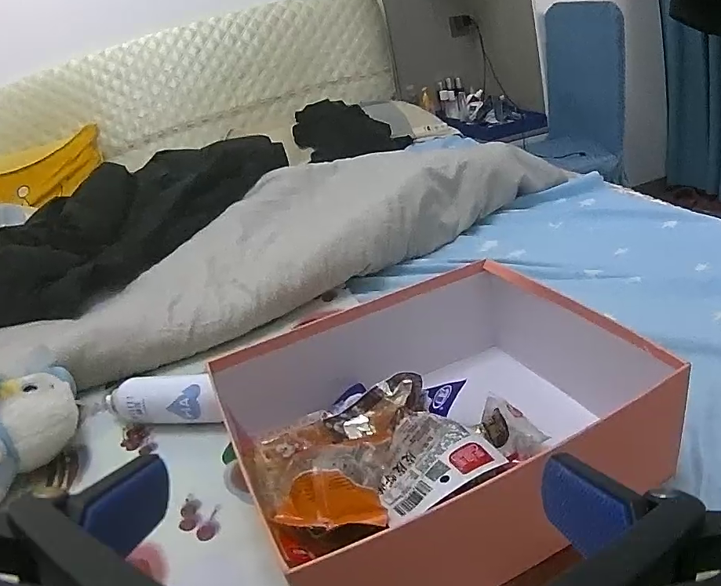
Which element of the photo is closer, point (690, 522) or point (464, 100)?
point (690, 522)

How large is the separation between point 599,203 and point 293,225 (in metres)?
0.580

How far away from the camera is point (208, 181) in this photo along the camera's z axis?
3.540ft

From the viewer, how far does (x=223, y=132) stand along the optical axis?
2.039m

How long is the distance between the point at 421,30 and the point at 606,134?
2.901ft

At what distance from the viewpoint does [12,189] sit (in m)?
1.702

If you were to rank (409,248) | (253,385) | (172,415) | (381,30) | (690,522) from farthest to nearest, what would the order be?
1. (381,30)
2. (409,248)
3. (172,415)
4. (253,385)
5. (690,522)

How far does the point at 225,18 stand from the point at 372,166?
4.043ft

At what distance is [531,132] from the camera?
2.059 m

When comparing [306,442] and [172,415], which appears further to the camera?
[172,415]

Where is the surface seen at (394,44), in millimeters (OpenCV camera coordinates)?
(136, -1003, 2189)

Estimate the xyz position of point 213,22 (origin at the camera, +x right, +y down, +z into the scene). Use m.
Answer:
(-0.532, -0.995, 1.916)

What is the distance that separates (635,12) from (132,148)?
81.59 inches

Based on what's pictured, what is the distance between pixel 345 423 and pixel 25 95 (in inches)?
73.65

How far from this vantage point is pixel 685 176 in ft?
7.767

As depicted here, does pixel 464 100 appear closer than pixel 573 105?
No

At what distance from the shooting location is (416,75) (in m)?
2.261

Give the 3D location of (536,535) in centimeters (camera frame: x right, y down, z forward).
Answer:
(12.5, 17.0, 37.2)

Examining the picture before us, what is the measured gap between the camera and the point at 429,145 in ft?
5.525

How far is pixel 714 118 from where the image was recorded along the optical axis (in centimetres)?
207.6

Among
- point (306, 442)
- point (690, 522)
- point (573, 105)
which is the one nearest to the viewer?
point (690, 522)

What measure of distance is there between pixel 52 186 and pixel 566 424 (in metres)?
1.795

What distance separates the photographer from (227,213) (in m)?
1.033
